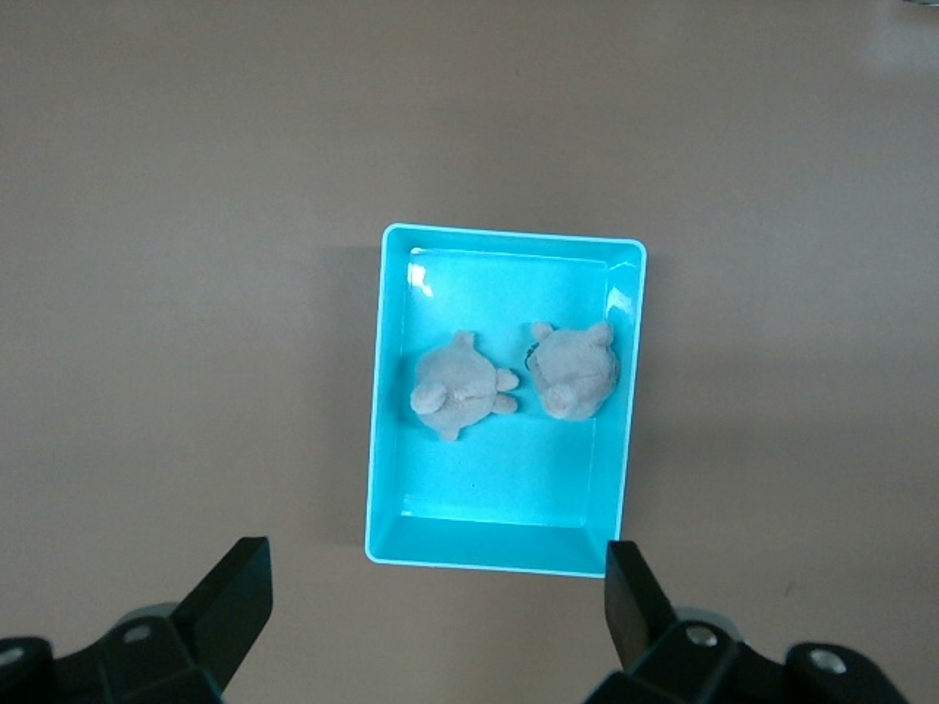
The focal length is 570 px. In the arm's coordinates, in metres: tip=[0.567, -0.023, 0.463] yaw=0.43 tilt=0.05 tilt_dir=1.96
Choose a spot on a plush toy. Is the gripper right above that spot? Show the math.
Plush toy: pixel (455, 395)
Where the gripper would land: (464, 403)
Error right in the picture ≈ -0.009 m
Error up in the picture ≈ 0.010 m
Picture right, in the arm's axes = (cos(yaw), sin(yaw)) = (cos(0.43), sin(0.43)) = (0.909, 0.417)
Picture up, in the arm's axes = (-sin(yaw), cos(yaw)) = (-0.417, 0.909)
Move = error right × picture right + error up × picture up = -0.009 × (0.909, 0.417) + 0.010 × (-0.417, 0.909) = (-0.012, 0.005) m
Target = tip + move = (0.567, -0.023) + (-0.012, 0.005) = (0.555, -0.018) m
Distance to move = √((-0.012)² + 0.005²) = 0.013 m
Lined up (within 0.02 m)? 0.013 < 0.02, so yes
